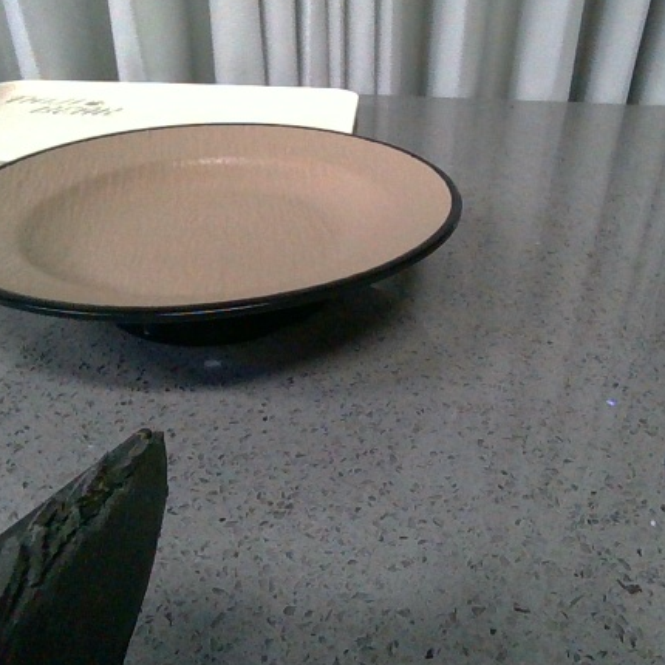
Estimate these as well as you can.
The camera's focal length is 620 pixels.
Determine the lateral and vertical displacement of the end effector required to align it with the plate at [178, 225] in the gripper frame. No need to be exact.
0.10m to the left, 0.05m down.
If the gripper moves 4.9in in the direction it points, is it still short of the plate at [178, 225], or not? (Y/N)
Y.
